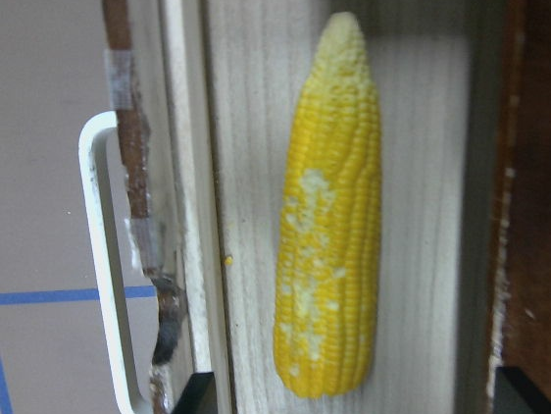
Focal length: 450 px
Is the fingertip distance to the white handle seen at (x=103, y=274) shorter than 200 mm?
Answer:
yes
